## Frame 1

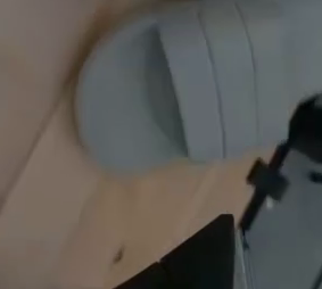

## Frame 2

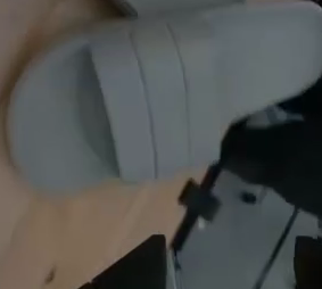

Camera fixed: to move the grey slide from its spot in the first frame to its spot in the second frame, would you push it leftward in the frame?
Yes
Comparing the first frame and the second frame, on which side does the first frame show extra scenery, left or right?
Left
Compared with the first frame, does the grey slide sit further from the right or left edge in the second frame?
Right
